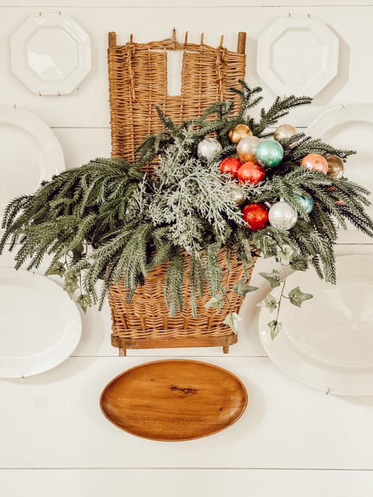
Tell me how wide the hanging basket on wall at column 130, row 134 is. [m] Round it. Reply in plain English. -> I'd say 0.3 metres.
is the white octagonal plate at column 50, row 53 thinner than 0.3 metres across
(Y/N) -> Y
i need the depth for the hanging basket on wall at column 130, row 134
[m] Round it. Reply in plain English. -> Looks like 1.3 metres.
